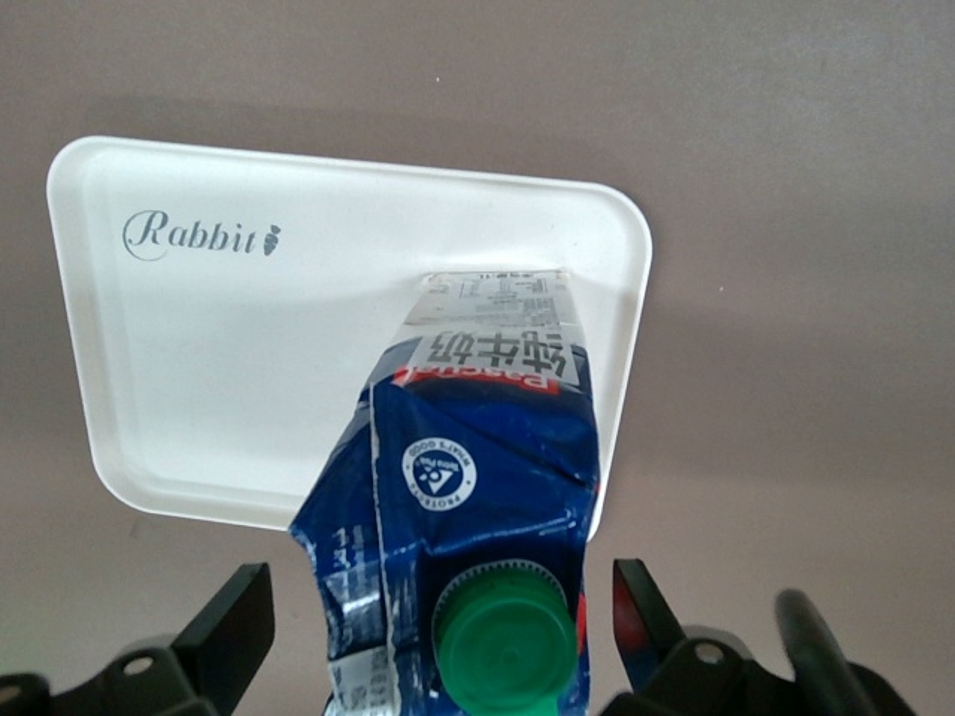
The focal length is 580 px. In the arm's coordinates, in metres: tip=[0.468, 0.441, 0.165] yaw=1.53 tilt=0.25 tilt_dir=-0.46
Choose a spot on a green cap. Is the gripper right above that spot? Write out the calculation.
Green cap: pixel (505, 634)
Going straight down, the gripper lands at: (488, 372)
Offset right in the image ≈ 0.020 m
Offset up in the image ≈ 0.023 m (as if seen from straight overhead; perspective puts the point's pixel below the landing spot)
Image right, in the arm's axes = (cos(yaw), sin(yaw)) = (cos(1.53), sin(1.53)) = (0.041, 0.999)
Image up, in the arm's axes = (-sin(yaw), cos(yaw)) = (-0.999, 0.041)
Move = offset right × image right + offset up × image up = 0.020 × (0.041, 0.999) + 0.023 × (-0.999, 0.041) = (-0.022, 0.021) m
Goal = tip + move = (0.468, 0.441) + (-0.022, 0.021) = (0.446, 0.462) m
Distance to move = √((-0.022)² + 0.021²) = 0.030 m
Lined up (within 0.02 m)? 0.030 ≥ 0.02, so no
